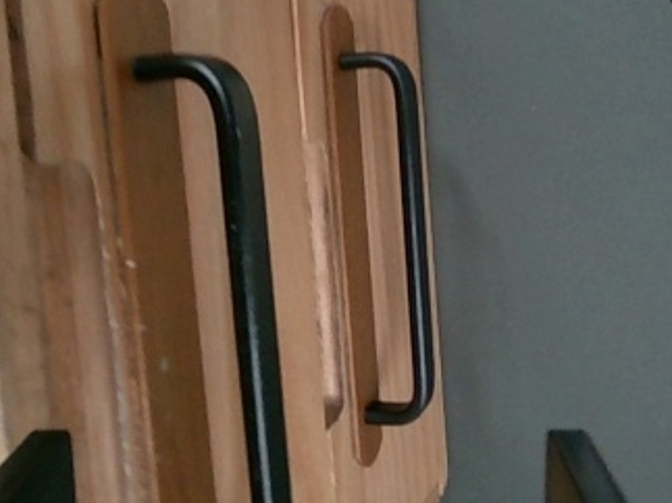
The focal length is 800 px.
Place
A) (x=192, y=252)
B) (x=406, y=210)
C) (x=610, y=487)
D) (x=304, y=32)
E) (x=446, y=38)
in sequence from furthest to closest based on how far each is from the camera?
(x=446, y=38) > (x=406, y=210) > (x=304, y=32) > (x=192, y=252) > (x=610, y=487)

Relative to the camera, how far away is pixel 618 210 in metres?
0.445

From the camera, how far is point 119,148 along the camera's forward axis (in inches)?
8.14

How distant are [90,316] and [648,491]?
38.4 centimetres

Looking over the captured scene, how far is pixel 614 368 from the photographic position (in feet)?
1.528

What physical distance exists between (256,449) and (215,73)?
10.2 cm

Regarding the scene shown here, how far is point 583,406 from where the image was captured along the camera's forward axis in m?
0.477

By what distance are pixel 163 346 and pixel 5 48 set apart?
89mm

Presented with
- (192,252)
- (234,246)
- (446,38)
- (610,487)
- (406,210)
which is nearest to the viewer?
(610,487)

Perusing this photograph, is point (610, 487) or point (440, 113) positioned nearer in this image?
point (610, 487)

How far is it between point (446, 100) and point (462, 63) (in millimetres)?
24

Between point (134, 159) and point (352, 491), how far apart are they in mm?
209

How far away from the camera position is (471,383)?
0.503 metres

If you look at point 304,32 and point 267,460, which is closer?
point 267,460

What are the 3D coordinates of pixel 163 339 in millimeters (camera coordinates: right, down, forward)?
(-47, 24, 222)

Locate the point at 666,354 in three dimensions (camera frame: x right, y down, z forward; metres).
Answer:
(0.186, 0.057, 0.452)

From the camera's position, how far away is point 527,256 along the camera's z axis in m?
0.471

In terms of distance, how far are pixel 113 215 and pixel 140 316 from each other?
28mm

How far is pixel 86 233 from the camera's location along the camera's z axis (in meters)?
0.199

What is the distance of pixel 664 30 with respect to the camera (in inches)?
16.30

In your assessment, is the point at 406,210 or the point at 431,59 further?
the point at 431,59

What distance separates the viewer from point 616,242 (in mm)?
449

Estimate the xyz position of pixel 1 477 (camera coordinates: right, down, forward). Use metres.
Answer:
(-0.052, 0.035, 0.128)
